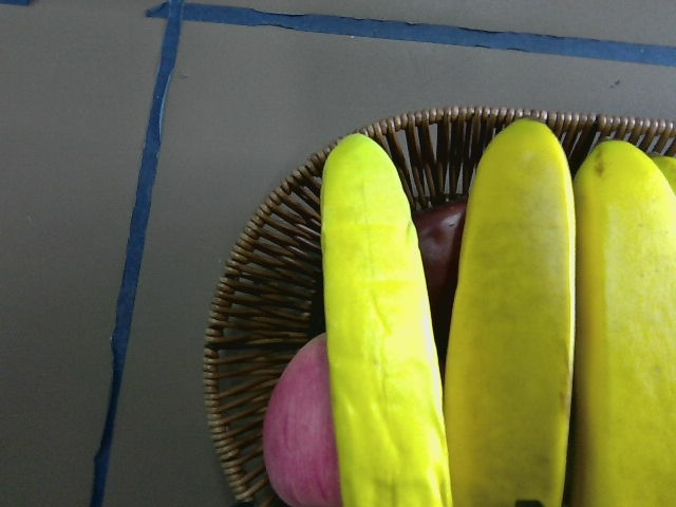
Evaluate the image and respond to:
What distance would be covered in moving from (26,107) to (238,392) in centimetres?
21.2

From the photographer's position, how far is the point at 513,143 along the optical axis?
0.571ft

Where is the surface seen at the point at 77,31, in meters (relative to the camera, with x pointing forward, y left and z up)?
(0.285, 0.154, 0.130)

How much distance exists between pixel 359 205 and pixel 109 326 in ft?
0.608

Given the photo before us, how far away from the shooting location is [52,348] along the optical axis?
279 mm

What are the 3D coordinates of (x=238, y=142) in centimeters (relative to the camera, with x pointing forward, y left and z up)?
(27.2, 5.6, 6.1)

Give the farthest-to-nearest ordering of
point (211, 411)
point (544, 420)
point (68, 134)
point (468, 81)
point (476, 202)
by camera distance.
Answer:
point (68, 134), point (468, 81), point (211, 411), point (476, 202), point (544, 420)

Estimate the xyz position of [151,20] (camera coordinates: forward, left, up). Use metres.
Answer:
(0.281, 0.108, 0.133)

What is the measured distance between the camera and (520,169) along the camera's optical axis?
0.548ft

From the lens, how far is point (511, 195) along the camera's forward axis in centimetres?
16.4

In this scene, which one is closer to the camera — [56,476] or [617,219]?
[617,219]

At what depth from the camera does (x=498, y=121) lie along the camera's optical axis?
215 millimetres

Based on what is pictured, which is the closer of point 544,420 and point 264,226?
point 544,420

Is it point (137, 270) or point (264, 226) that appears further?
point (137, 270)

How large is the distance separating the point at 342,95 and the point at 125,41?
13.2 centimetres

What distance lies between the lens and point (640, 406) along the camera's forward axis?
0.143m

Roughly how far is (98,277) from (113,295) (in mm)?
14

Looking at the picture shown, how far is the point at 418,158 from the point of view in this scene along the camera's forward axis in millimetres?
231

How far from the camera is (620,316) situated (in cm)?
15.0

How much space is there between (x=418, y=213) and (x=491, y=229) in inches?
1.97

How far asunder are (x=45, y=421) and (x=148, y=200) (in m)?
0.140

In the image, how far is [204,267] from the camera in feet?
0.889

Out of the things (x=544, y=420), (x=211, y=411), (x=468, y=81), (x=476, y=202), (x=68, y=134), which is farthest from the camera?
(x=68, y=134)
